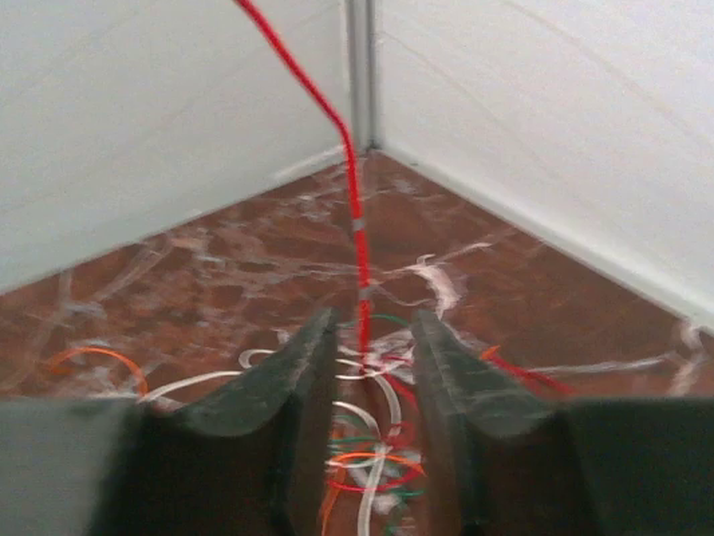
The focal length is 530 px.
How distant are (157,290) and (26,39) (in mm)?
234

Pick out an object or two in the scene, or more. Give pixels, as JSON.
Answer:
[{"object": "red wire", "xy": [335, 118]}]

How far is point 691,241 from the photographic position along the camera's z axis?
40.7 cm

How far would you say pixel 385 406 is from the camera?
35.7 centimetres

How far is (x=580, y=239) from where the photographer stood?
0.484 meters

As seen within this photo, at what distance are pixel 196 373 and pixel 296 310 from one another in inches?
3.63

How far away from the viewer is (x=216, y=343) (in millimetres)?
410

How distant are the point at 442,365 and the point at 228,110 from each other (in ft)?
1.782

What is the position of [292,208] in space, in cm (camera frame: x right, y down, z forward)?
(-6.7, -6.3, 55.7)

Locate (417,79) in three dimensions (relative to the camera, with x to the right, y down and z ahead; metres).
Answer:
(0.069, -0.214, 0.591)

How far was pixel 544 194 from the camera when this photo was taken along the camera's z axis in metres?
0.510

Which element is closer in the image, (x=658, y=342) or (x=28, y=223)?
(x=658, y=342)

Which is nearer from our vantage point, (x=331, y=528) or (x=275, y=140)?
(x=331, y=528)

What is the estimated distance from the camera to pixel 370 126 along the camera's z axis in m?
0.679

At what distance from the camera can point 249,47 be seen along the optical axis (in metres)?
0.560

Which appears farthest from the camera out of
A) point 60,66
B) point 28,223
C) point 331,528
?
point 28,223

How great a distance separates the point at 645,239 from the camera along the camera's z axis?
0.440m

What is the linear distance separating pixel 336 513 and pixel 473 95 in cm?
41.5
